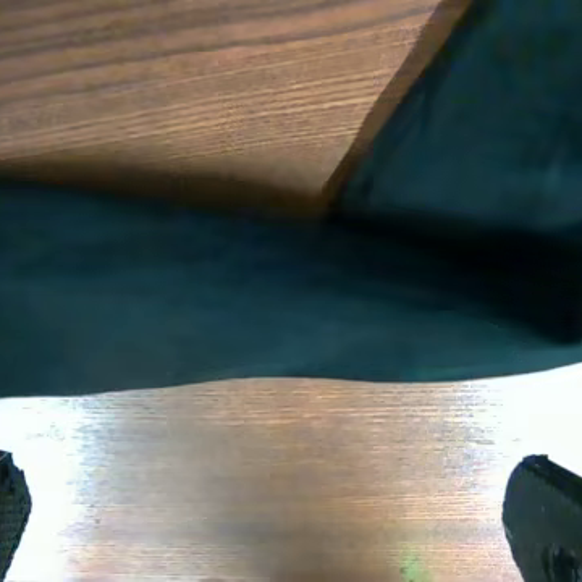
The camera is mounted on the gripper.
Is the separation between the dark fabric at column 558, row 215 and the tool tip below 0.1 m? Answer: no
